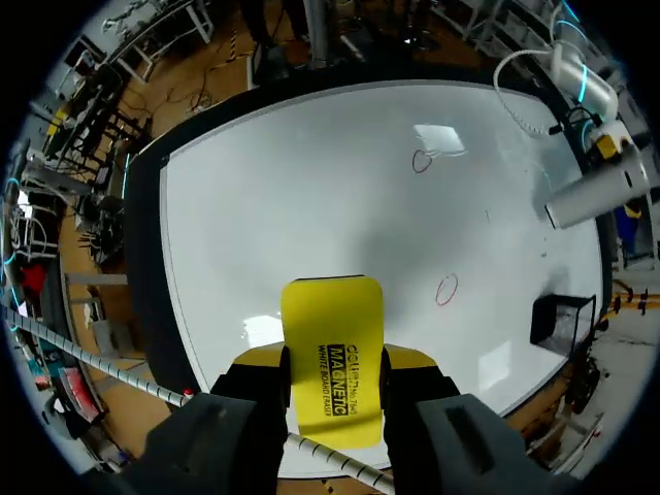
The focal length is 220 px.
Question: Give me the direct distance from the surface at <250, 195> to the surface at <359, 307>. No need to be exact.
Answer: 22 cm

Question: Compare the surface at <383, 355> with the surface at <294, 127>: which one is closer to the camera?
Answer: The surface at <383, 355>

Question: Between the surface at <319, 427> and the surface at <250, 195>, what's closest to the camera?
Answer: The surface at <319, 427>

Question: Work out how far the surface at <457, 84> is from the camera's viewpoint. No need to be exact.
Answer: 25 cm

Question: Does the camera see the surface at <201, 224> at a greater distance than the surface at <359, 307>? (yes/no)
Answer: Yes

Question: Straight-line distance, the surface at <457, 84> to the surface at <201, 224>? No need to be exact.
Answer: 48 cm

